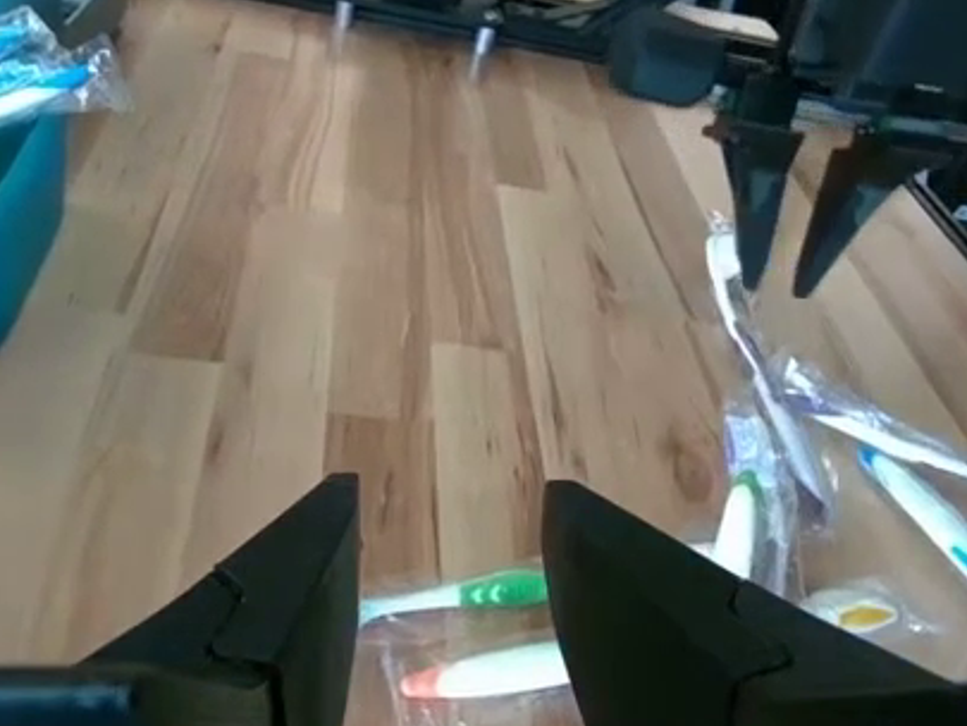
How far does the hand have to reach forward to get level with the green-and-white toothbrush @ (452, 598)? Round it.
Roughly 5in ahead of the tips.
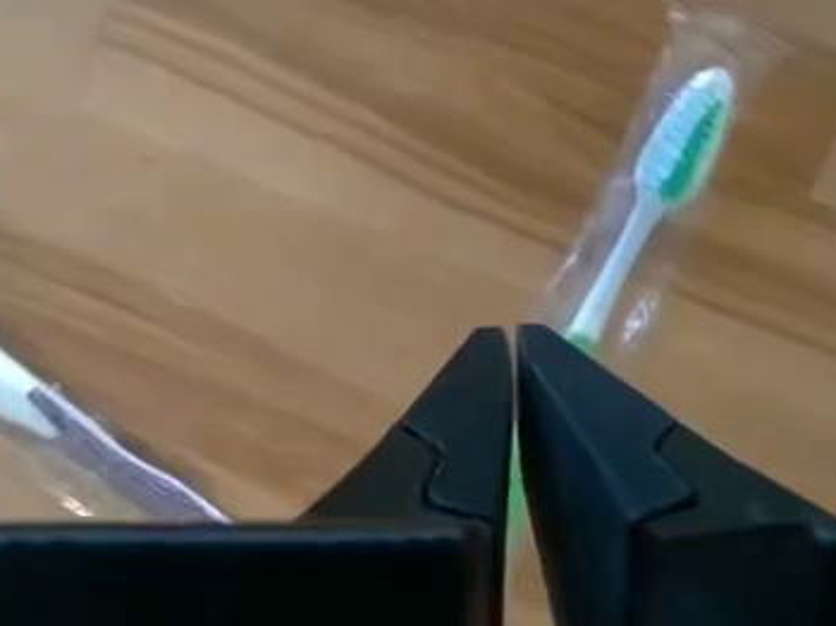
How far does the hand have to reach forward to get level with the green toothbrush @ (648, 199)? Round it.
Roughly 3in ahead of the tips.
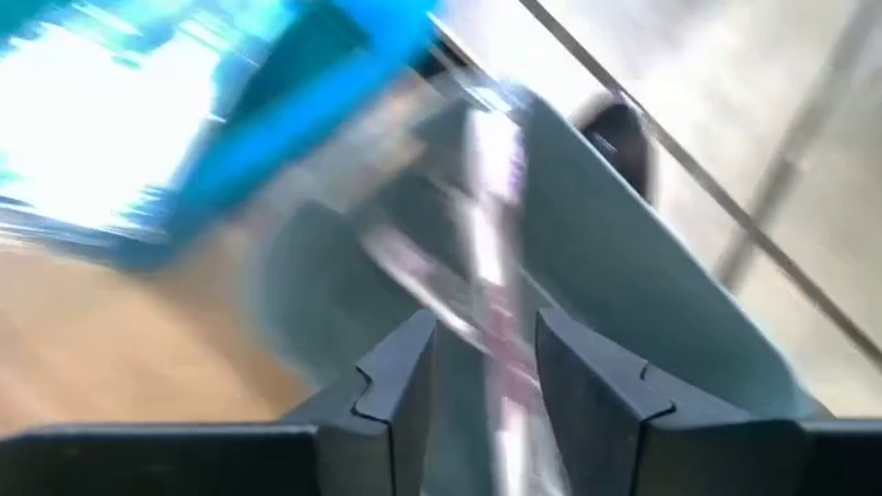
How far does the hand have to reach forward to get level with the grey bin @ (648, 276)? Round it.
Roughly 3in ahead of the tips.
